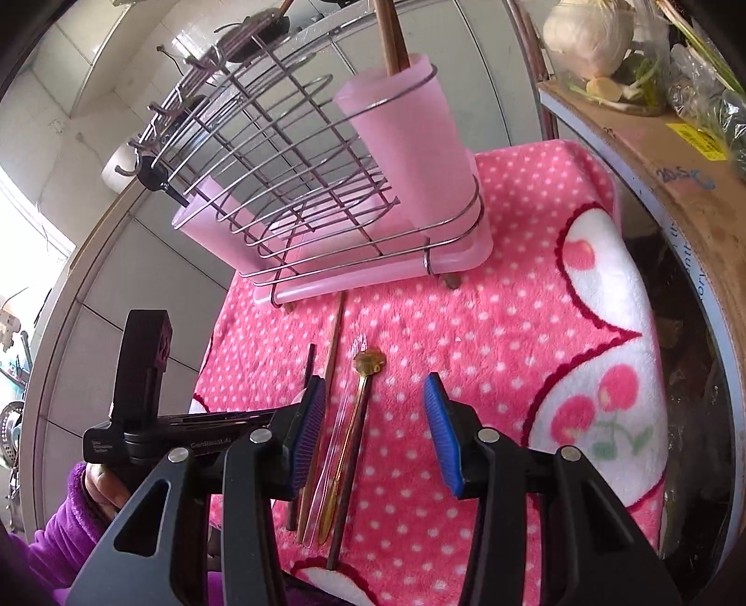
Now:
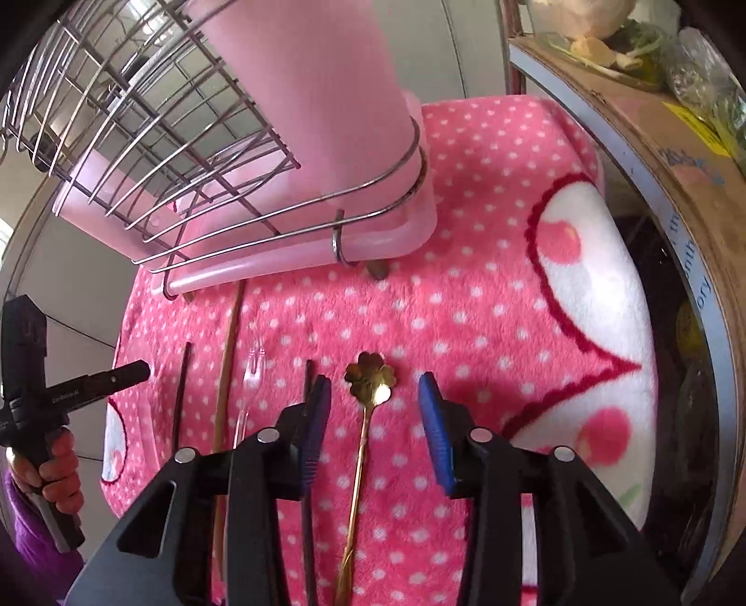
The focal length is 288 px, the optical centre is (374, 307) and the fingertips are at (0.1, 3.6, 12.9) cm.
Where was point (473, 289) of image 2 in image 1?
[520, 291]
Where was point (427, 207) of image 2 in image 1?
[485, 236]
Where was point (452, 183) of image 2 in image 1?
[501, 218]
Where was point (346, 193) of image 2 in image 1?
[433, 227]
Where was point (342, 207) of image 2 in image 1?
[429, 236]
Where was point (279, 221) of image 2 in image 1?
[383, 245]
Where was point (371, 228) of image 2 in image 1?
[448, 251]
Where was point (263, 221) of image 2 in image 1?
[372, 245]
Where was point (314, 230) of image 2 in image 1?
[409, 252]
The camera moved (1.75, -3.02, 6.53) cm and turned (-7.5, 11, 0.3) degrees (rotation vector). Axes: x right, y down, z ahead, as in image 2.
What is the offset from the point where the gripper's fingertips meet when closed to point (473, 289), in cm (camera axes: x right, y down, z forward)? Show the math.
Same point in image 1: (520, 291)
Lens distortion: small
Corrected for the turn = (520, 291) rotated by (7.5, -11, -0.3) degrees = (457, 255)
Shift in y = 255 − 289 = -34 px
Pixels from centre = 255 − 307 = -52 px
Depth = (focal length × move down − pixels from centre × move ahead) / shift = (288 × (-3.02) − (-52) × 6.53) / (-34) = (-869.76 − (-339.56)) / (-34) = -530.2 / (-34) = 15.6 cm
Right of the camera ≈ 5.6 cm
Down from the camera ≈ -1.0 cm
Offset = (right, down, depth) − fingertips = (5.6, -1.0, 15.6) − (0.1, 3.6, 12.9) = (5.5, -4.6, 2.7) cm
Is that point where the fingertips would close? no
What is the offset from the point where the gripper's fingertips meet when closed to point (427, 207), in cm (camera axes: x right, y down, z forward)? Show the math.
Same point in image 1: (485, 236)
Lens distortion: small
Corrected for the turn = (485, 236) rotated by (7.5, -11, -0.3) degrees = (428, 199)
Shift in y = 199 − 207 = -8 px, too small to triangulate
Depth by eye ≈ 14.0 cm
Right of the camera ≈ 2.8 cm
Down from the camera ≈ -5.1 cm
Offset = (right, down, depth) − fingertips = (2.8, -5.1, 14.0) − (0.1, 3.6, 12.9) = (2.7, -8.7, 1.1) cm
Is that point where the fingertips would close? no
